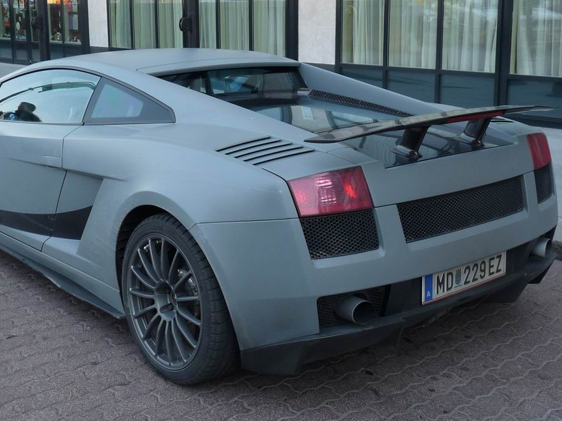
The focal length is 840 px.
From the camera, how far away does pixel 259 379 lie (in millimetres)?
3756

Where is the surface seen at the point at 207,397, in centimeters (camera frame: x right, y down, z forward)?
(-31, 79, 359)

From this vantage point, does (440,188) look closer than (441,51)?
Yes

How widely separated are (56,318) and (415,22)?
29.8 ft

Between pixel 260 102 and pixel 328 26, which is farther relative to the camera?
pixel 328 26

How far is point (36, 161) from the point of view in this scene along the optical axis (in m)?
4.53

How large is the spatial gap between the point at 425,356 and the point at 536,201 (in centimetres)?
90

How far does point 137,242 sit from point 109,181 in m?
0.38

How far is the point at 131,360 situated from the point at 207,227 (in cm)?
99

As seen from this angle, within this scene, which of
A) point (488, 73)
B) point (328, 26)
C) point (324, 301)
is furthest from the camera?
point (328, 26)

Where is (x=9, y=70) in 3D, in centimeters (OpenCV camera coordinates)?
(-642, -331, 1954)

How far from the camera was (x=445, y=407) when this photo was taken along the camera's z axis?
3.51 m

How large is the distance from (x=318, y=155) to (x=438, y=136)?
79 centimetres

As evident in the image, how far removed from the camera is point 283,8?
47.5 feet

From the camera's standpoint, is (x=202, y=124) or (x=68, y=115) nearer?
(x=202, y=124)

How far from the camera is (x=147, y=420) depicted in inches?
134

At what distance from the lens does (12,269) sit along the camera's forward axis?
5260 mm

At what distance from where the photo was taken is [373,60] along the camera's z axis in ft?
42.7

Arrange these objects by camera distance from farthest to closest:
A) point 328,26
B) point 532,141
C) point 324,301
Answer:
1. point 328,26
2. point 532,141
3. point 324,301

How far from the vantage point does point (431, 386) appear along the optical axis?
3.70 meters

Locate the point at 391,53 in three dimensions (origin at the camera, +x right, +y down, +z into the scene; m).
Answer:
(1.67, -2.39, 12.70)

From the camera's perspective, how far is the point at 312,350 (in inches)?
129

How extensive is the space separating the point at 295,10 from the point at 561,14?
5003mm
